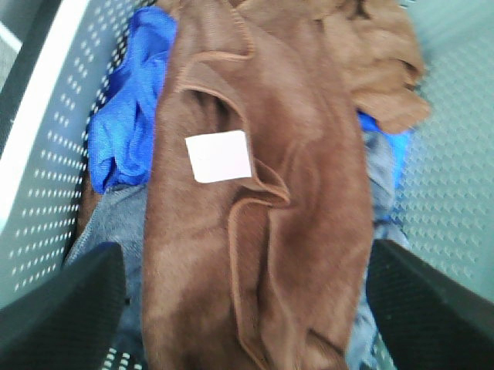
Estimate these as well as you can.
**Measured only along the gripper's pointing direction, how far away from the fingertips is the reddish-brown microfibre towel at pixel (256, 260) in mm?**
Still 111mm.

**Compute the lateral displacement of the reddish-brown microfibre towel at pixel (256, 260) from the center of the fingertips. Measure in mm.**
Best guess: 9mm right.

